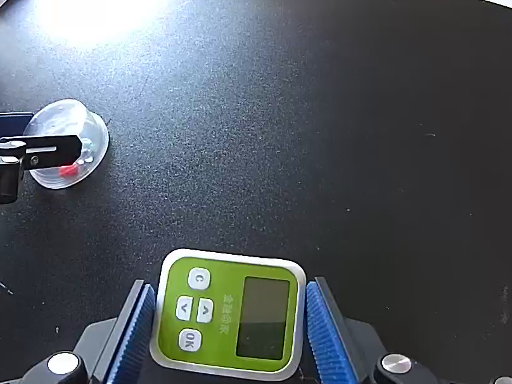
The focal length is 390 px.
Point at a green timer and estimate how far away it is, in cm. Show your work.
Position in the image: (228, 313)
Edges: (222, 375), (237, 255)
Span in the image = √((237 - 222)² + (375 - 255)²) = 121 px
Actual span ≈ 3.8 cm
Depth = focal length · actual span / span in the image = 390 · 3.8 / 121 = 12.2 cm
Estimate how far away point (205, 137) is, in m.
0.232
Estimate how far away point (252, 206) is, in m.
0.202
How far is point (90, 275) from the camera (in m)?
0.197
